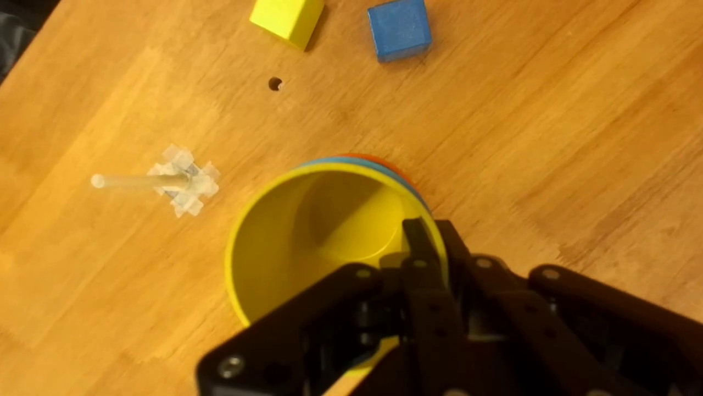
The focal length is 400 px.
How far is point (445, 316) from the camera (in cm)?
9.4
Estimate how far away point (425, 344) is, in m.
0.084
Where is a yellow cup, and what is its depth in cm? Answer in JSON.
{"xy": [269, 248], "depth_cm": 18.4}
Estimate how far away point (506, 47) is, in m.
0.266
